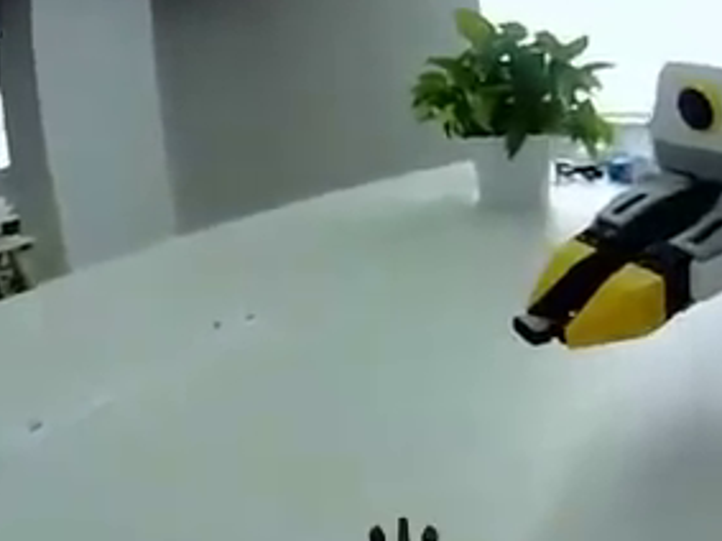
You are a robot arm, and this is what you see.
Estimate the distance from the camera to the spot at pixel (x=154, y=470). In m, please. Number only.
0.26
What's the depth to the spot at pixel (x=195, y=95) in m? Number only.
3.26
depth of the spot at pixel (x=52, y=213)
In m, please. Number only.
2.05
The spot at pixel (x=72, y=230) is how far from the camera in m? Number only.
2.08
